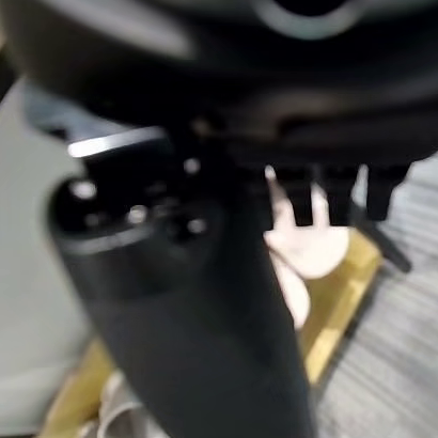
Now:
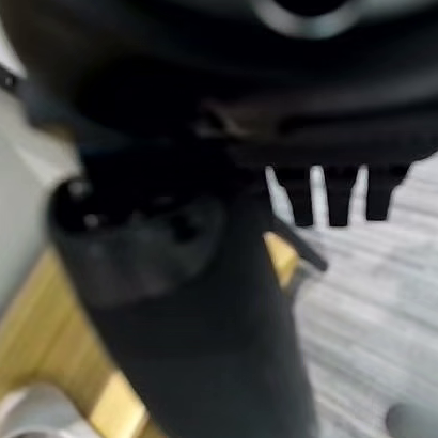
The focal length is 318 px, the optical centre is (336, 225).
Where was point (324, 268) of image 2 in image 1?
[407, 269]
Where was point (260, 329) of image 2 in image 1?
on the gripper
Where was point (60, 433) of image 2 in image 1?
hidden
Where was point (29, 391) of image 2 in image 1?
hidden
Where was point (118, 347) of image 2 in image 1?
on the gripper
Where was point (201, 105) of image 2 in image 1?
on the gripper
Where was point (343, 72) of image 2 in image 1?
on the gripper
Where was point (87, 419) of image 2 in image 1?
hidden
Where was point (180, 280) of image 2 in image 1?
on the gripper
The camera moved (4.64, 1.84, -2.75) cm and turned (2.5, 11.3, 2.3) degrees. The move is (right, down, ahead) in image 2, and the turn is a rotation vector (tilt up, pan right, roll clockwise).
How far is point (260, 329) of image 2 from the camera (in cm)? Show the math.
In image 1: it moves with the camera, so can't triangulate
Depth by eye ≈ 8.3 cm
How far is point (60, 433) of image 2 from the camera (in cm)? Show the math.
In image 1: hidden, so can't triangulate
Depth by eye ≈ 37.4 cm
